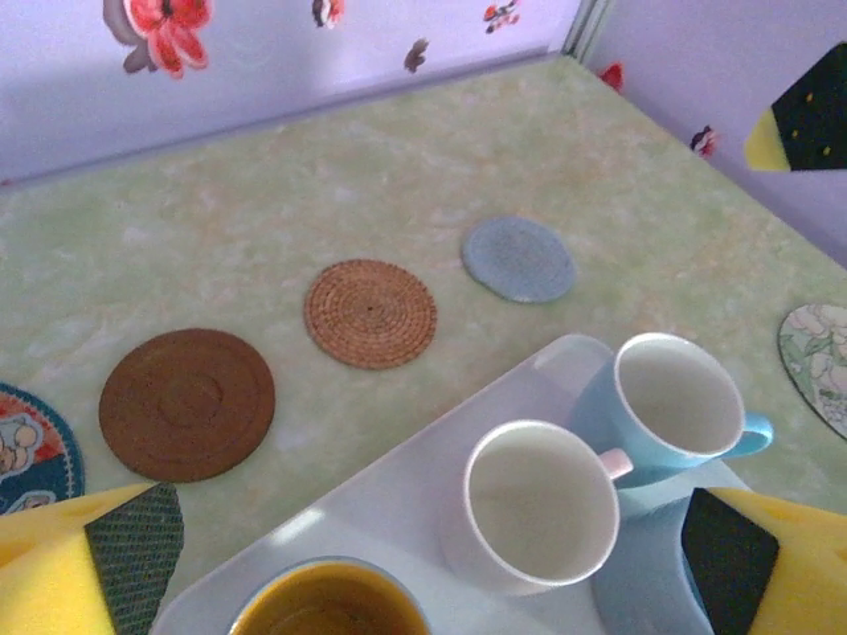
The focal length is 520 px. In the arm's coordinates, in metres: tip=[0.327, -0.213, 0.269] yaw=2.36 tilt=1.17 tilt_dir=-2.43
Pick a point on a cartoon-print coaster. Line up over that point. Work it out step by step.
Cartoon-print coaster: pixel (27, 450)
Going straight down, the gripper lands at: (344, 633)
Gap right in the image ≈ -0.204 m
Gap up in the image ≈ 0.086 m
Image right, in the arm's axes = (cos(yaw), sin(yaw)) = (cos(2.36), sin(2.36)) = (-0.710, 0.704)
Image up, in the arm's axes = (-sin(yaw), cos(yaw)) = (-0.704, -0.710)
Move = gap right * image right + gap up * image up = -0.204 * (-0.710, 0.704) + 0.086 * (-0.704, -0.710) = (0.084, -0.205) m
Goal = tip + move = (0.327, -0.213) + (0.084, -0.205) = (0.411, -0.418) m
Distance to move = sqrt(0.084^2 + (-0.205)^2) = 0.222 m
Already lined up (within 0.02 m)? 0.222 >= 0.02, so no
